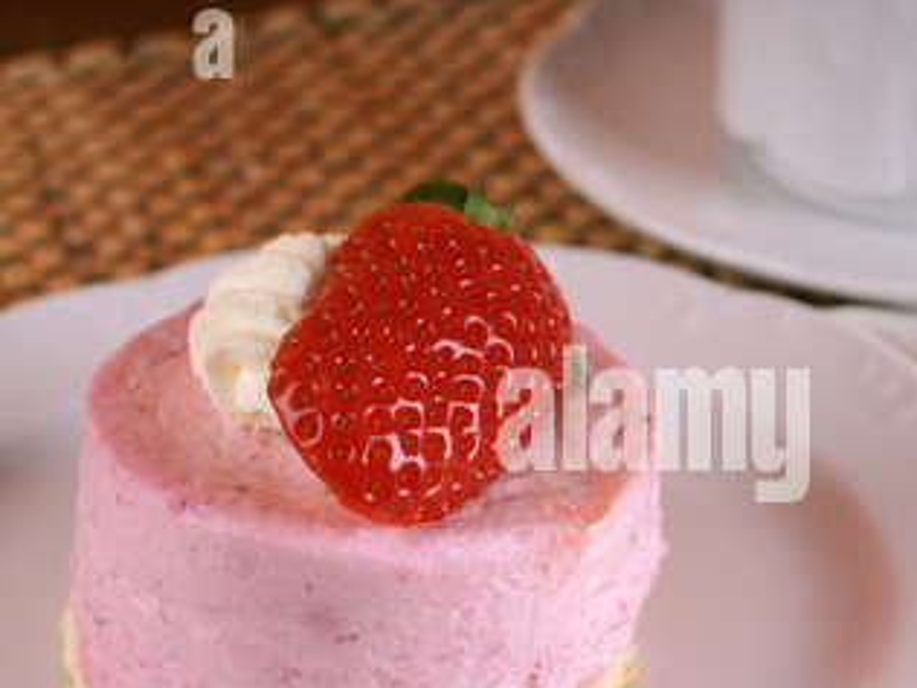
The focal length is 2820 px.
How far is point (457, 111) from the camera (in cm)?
55.5
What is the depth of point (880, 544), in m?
0.404
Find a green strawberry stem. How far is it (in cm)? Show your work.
Location: (462, 201)
Edges: (407, 190), (512, 219)
Size in the image = sqrt((512 - 407)^2 + (219 - 190)^2) = 109 px
Real size: about 1.5 cm
Depth = focal length * real size / size in the image = 2820 * 1.5 / 109 = 38.8 cm
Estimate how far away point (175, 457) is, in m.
0.362
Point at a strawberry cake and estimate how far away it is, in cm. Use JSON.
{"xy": [355, 526], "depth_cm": 35.1}
